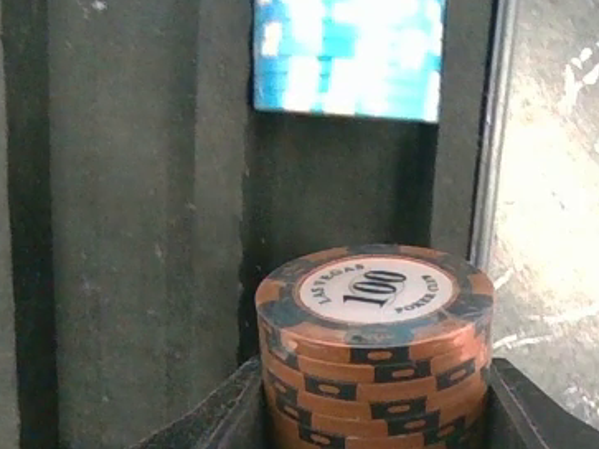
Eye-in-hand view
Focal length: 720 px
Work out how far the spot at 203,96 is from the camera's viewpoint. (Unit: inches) 6.2
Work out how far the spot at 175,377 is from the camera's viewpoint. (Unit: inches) 7.5
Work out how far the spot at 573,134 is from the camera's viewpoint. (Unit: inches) 8.0
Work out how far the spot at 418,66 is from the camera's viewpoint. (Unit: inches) 5.6
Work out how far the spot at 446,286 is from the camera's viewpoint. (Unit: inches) 4.7
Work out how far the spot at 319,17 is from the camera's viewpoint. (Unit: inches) 5.6
